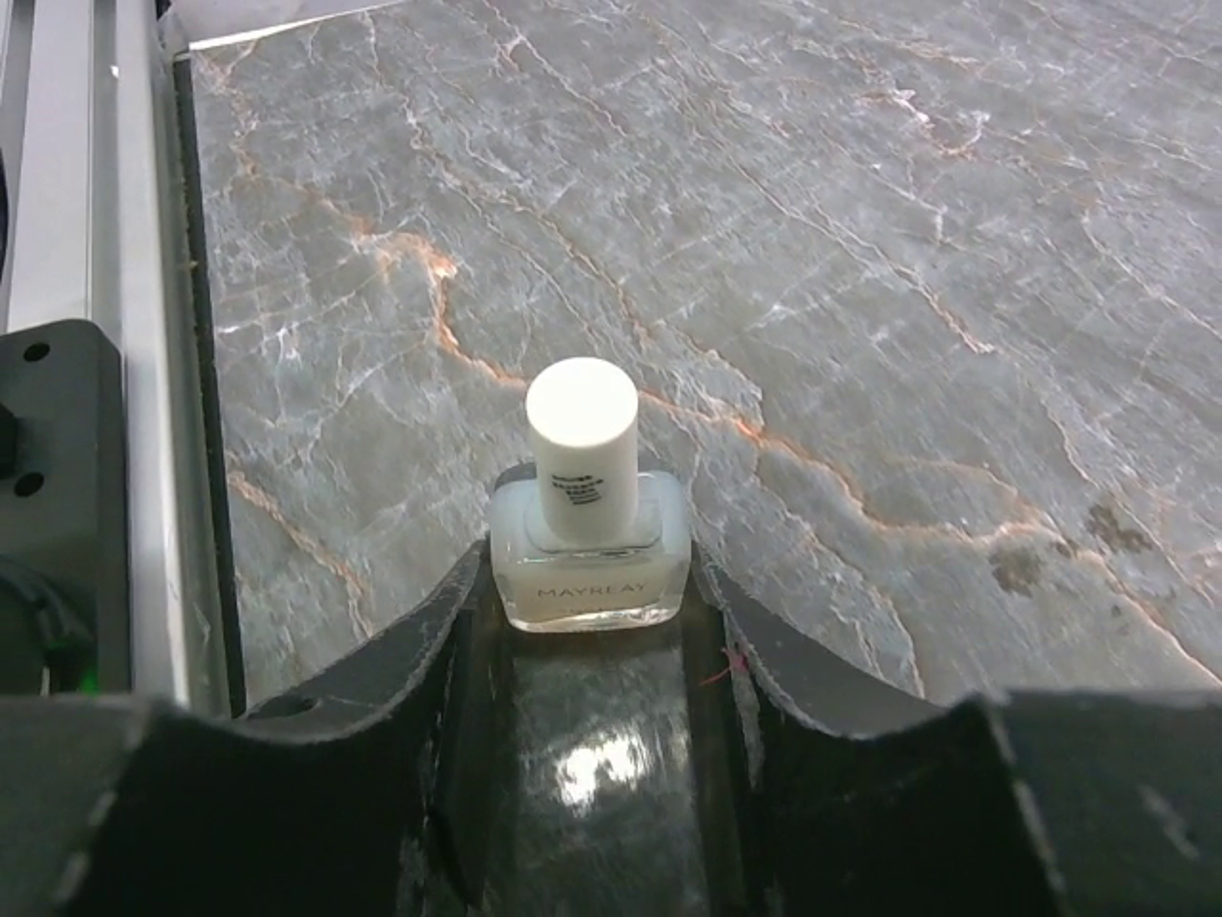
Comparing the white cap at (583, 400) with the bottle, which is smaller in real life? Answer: The white cap
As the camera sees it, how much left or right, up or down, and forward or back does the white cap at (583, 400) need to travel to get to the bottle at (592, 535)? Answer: Right by 0.0 inches, down by 0.8 inches, forward by 0.7 inches
